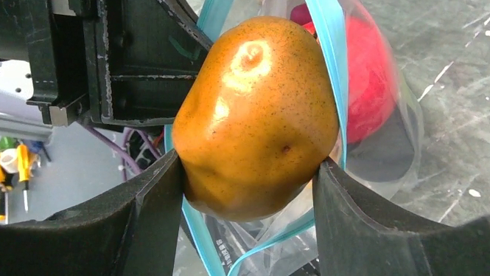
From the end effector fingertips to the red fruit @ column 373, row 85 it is 7.9 centimeters.
